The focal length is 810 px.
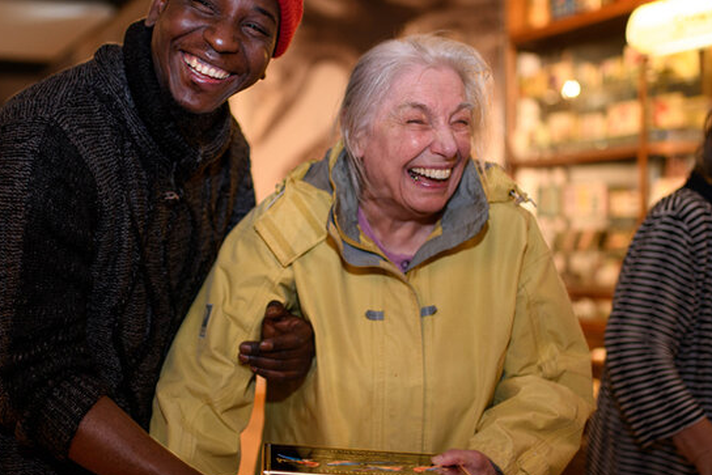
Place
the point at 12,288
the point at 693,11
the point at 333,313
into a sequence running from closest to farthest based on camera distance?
the point at 12,288
the point at 333,313
the point at 693,11

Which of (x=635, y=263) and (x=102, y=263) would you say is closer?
(x=102, y=263)

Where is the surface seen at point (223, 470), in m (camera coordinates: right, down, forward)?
(-0.25, 0.43, 1.48)

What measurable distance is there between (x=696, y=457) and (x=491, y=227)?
0.91 meters

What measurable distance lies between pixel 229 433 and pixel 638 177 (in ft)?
11.2

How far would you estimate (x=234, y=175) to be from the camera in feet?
5.70

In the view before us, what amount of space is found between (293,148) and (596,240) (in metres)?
3.37

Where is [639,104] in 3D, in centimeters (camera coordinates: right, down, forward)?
(142, -67, 415)

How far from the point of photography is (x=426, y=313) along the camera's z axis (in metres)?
1.50

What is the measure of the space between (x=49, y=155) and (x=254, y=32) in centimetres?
46

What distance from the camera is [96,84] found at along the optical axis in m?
1.38

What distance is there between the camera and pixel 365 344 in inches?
58.5

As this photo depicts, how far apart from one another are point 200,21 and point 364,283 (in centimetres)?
56

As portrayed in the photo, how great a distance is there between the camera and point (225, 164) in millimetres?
1722

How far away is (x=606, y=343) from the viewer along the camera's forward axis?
2229mm

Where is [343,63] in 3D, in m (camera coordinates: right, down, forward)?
(-0.11, -1.54, 7.25)

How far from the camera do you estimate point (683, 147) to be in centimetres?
402

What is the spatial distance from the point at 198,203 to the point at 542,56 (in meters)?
3.57

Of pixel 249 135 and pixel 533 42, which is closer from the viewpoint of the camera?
pixel 533 42

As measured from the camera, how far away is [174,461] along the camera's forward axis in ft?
4.09

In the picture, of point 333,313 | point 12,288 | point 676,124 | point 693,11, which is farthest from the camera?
point 676,124

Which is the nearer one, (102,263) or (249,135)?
(102,263)

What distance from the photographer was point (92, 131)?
4.32ft
